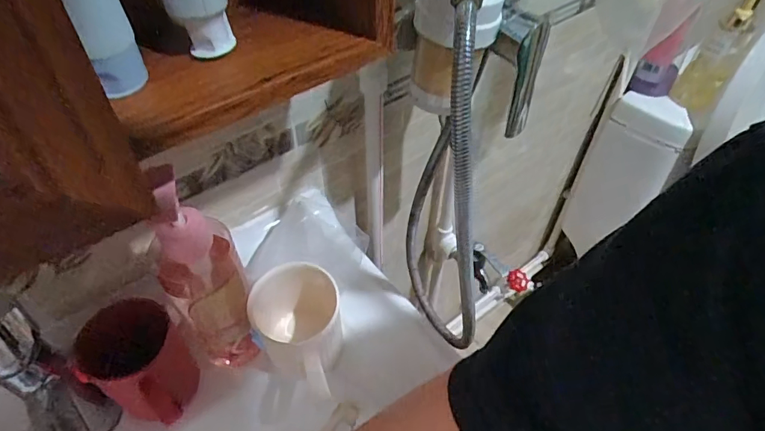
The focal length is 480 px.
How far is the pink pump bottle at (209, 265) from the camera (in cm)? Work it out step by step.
Edges: (162, 165), (234, 367)
True size: about 18.7 cm
Size in pixels = sqrt((234 - 162)^2 + (367 - 165)^2) = 214 px
Depth = focal length * true size / size in pixels = 480 * 18.7 / 214 = 41.9 cm
